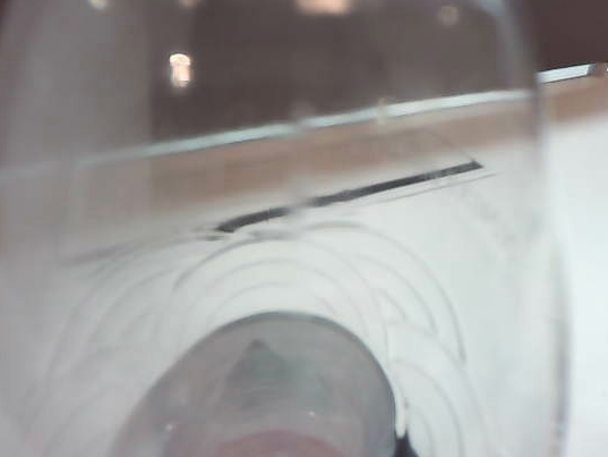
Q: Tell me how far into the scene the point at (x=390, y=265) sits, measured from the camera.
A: 14.1 in
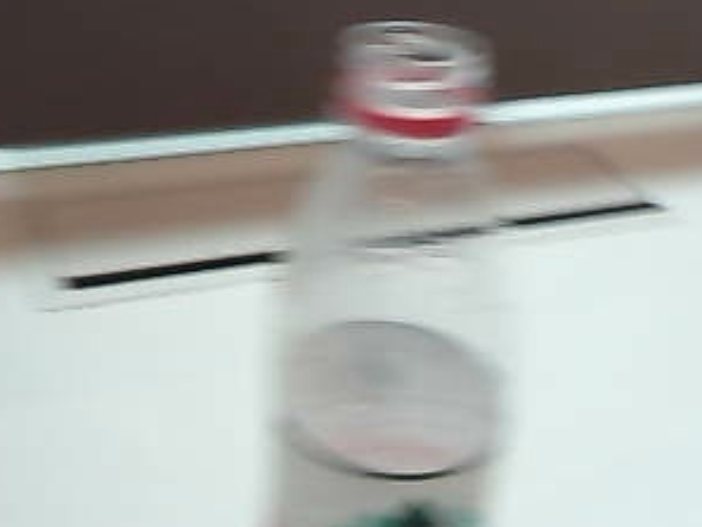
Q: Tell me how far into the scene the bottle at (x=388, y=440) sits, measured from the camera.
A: 10.1 in
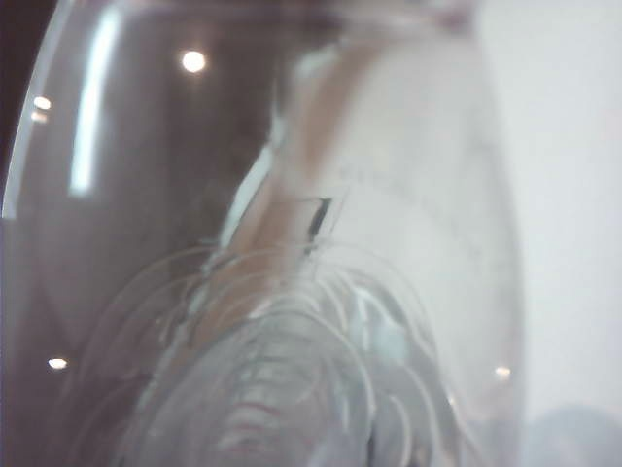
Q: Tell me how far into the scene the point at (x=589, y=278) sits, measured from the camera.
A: 7.1 in
